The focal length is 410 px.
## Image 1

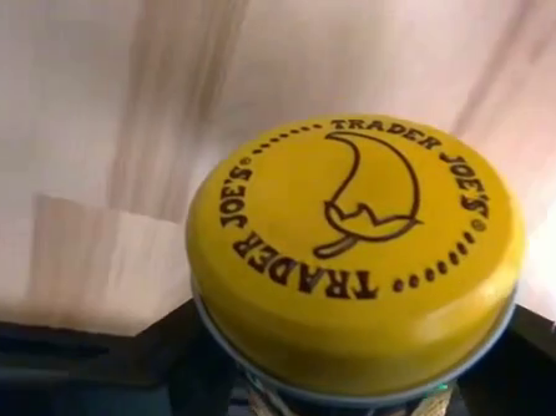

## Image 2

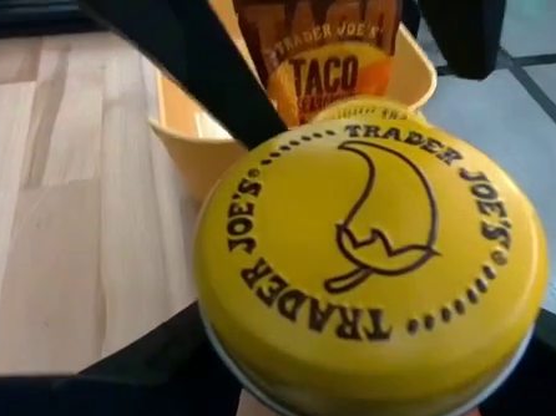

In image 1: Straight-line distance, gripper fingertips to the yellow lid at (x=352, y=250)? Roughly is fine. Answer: 2 inches
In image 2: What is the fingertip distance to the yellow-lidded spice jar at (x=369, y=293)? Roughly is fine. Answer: 2 inches
